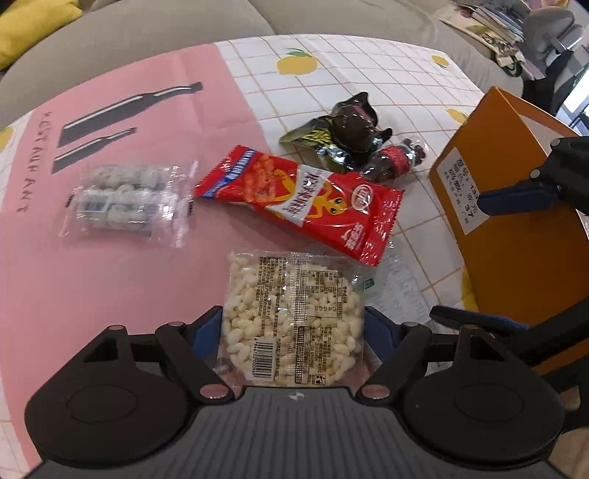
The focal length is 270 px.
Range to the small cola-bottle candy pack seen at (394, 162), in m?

Close to 0.197 m.

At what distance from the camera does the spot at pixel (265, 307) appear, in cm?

13.3 cm.

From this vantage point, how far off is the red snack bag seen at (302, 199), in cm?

Somewhere near 17.1 cm.

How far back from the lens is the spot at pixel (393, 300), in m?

The camera is 0.180 m from the spot at pixel (393, 300).

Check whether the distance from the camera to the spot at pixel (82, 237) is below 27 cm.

Yes

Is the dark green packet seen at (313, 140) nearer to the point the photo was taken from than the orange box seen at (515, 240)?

No

